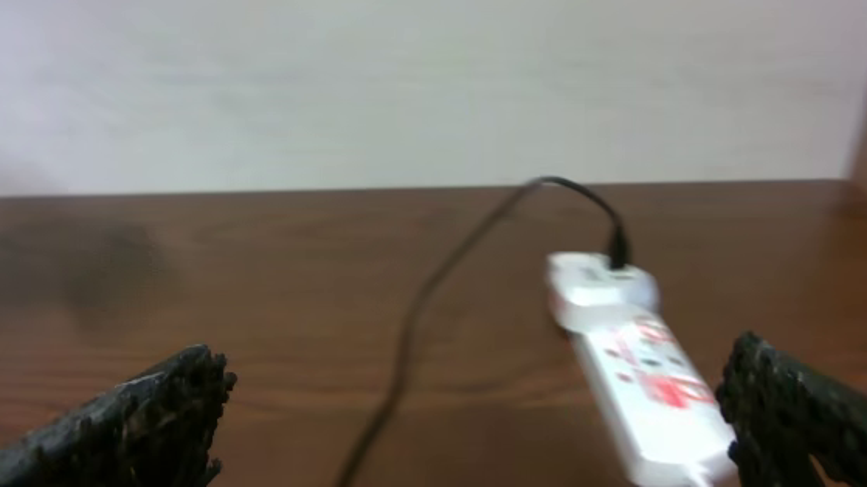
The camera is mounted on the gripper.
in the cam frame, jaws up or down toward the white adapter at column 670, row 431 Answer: Down.
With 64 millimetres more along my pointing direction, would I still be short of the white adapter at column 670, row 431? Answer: Yes.
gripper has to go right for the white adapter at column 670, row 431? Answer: Yes.
